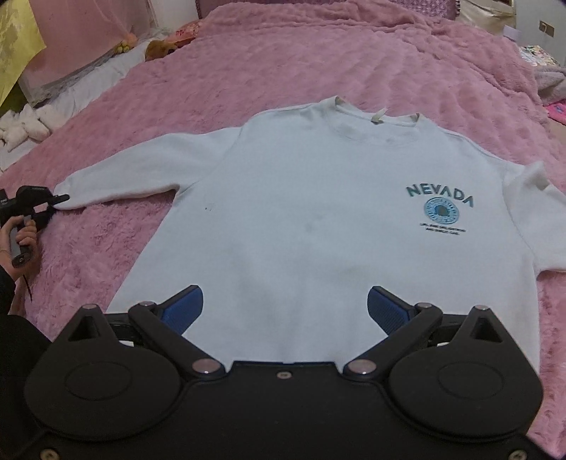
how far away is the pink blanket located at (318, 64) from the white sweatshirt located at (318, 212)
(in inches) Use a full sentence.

The estimated distance from the pink blanket located at (318, 64) to the white sweatshirt located at (318, 212) is 22 inches.

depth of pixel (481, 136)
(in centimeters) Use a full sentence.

The camera is separated from pixel (481, 136) by 37 centimeters.

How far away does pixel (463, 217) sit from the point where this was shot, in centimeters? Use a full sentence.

Pixel (463, 217) sits 27 centimeters from the camera.

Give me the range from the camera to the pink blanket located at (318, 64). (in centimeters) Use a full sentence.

The z-distance from the camera to the pink blanket located at (318, 64) is 64 centimeters.

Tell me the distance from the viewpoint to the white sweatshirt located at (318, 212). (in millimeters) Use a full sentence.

The white sweatshirt located at (318, 212) has a depth from the camera of 311 millimeters.

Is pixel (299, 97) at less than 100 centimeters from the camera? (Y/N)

Y

